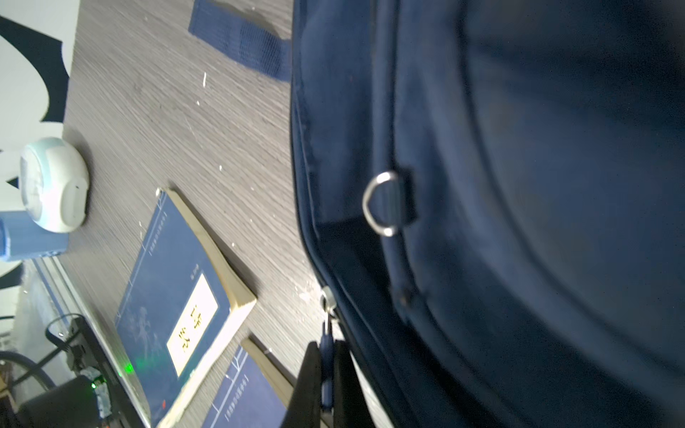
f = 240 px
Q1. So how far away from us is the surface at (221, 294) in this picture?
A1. 17.2 centimetres.

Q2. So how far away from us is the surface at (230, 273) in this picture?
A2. 18.4 centimetres.

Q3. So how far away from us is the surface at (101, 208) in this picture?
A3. 28.9 centimetres.

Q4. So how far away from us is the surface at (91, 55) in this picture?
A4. 27.3 centimetres.

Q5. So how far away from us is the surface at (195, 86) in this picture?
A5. 19.5 centimetres.

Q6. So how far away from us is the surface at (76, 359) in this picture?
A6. 31.0 centimetres.

